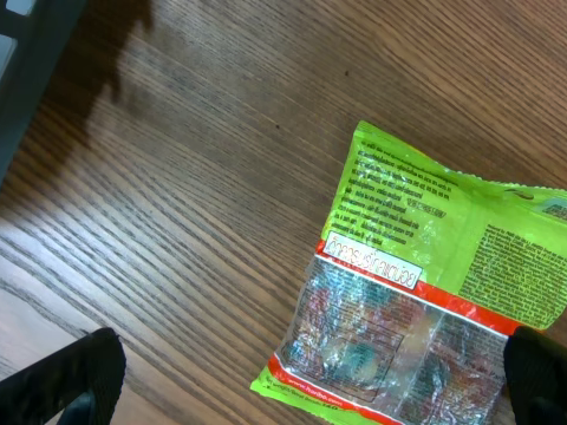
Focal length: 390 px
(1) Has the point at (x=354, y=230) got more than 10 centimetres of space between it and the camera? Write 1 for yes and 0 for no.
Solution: 1
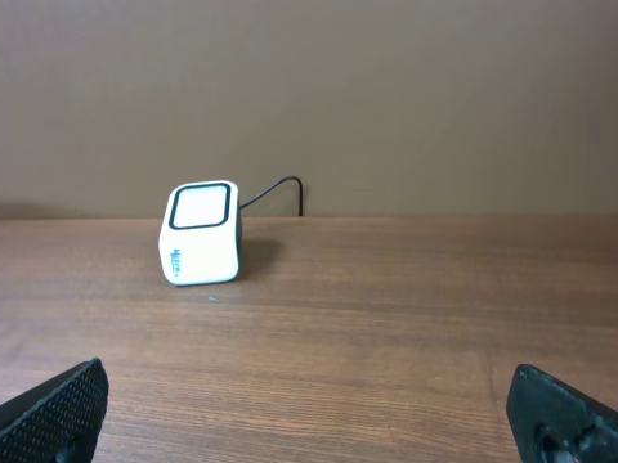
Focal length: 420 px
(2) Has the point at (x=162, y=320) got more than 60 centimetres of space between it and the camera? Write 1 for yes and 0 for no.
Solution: 0
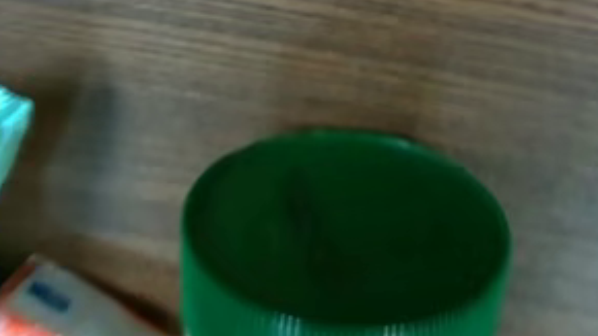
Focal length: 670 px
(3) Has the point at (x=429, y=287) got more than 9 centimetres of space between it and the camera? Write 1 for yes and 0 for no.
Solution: 1
